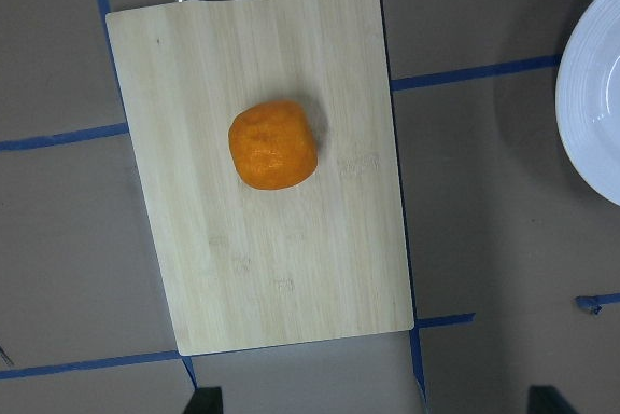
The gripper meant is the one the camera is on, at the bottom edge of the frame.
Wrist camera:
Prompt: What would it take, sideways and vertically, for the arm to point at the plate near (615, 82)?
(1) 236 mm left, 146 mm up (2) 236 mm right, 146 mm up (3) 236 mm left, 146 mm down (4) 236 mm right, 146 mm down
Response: 2

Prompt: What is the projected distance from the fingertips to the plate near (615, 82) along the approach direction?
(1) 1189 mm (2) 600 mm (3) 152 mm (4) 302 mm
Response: 4

